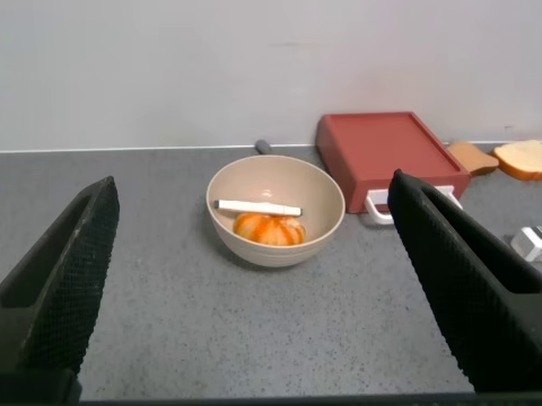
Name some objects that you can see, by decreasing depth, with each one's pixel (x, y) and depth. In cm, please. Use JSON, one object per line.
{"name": "bread slice", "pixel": [475, 161], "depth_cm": 71.0}
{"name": "red box", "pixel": [361, 152], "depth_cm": 65.1}
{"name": "beige bowl", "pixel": [289, 181], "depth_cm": 60.9}
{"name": "white marker", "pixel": [224, 204], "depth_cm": 55.3}
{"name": "orange striped pumpkin", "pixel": [260, 228], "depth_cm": 54.2}

